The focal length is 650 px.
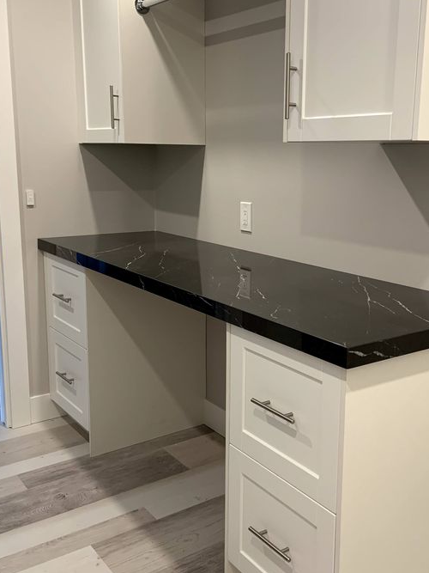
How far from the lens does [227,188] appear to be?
2.75 metres

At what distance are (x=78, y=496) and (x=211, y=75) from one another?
1802 mm

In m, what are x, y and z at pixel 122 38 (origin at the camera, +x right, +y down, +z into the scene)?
(-0.37, -1.00, 2.61)

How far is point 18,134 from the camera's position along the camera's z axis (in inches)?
115

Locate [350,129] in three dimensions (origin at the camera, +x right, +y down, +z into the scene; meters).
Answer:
(0.35, -0.40, 1.65)

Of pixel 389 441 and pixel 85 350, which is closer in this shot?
pixel 389 441

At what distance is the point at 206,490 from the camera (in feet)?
8.30

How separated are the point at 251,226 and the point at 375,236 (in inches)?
26.8

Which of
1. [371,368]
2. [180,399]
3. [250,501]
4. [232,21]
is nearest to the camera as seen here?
[371,368]

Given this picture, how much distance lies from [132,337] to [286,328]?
142cm

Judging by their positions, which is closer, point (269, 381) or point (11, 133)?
point (269, 381)

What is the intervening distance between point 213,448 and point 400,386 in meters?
1.53

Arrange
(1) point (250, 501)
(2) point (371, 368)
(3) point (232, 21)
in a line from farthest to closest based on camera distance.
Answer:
(3) point (232, 21), (1) point (250, 501), (2) point (371, 368)

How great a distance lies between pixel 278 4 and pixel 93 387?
1.68 meters

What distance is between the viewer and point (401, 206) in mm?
1961

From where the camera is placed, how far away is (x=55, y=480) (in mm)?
2636

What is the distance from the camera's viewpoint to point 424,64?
1.44 metres

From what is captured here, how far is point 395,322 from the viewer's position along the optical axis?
157 cm

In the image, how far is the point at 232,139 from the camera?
267 cm

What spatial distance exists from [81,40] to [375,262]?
1.72m

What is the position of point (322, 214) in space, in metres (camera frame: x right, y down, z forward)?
(0.38, -0.26, 2.27)

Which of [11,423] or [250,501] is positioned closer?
[250,501]

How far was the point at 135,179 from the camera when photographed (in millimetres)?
3248
